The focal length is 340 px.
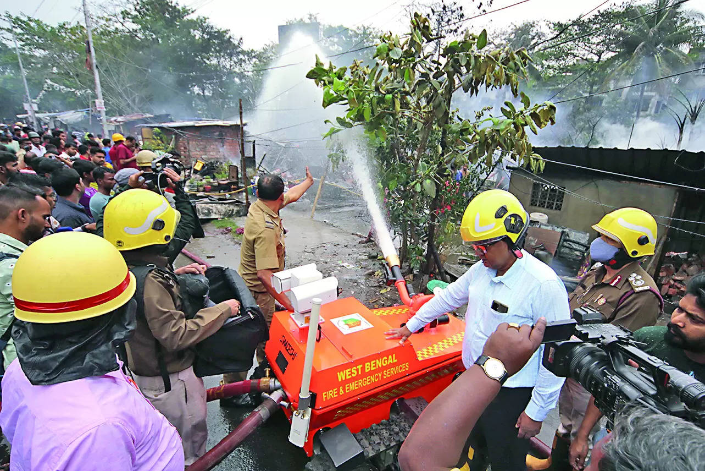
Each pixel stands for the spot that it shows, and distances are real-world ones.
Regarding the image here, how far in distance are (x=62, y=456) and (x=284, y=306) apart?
2426mm

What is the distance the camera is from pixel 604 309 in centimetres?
274

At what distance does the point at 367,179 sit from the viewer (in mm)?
7551

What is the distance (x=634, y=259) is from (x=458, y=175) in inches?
156

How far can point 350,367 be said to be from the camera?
99.6 inches

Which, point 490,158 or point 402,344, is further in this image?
point 490,158

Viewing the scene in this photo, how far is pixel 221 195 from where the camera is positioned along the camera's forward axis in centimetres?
1404

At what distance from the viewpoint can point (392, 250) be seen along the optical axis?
13.5ft

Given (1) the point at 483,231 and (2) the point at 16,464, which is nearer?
(2) the point at 16,464

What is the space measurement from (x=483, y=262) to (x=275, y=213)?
2.36 meters

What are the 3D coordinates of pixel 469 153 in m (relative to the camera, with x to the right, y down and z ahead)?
(1.73, -1.21, 5.00)

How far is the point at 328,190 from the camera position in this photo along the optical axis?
61.9ft

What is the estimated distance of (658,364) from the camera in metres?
1.28

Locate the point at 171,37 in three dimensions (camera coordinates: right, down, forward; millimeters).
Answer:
(-22063, -24175, 41250)

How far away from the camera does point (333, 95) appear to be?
15.0 ft

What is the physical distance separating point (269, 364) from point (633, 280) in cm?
322

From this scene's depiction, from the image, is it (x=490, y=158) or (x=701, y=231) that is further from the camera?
(x=701, y=231)

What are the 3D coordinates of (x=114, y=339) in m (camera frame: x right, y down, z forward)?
(-0.91, 0.40, 1.28)

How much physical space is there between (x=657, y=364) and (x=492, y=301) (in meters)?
1.02

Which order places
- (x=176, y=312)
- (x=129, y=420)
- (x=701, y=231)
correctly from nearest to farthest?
(x=129, y=420) < (x=176, y=312) < (x=701, y=231)

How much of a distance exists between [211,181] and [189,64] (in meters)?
36.1

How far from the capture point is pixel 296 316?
282 centimetres

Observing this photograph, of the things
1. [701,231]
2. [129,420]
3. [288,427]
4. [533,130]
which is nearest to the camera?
[129,420]
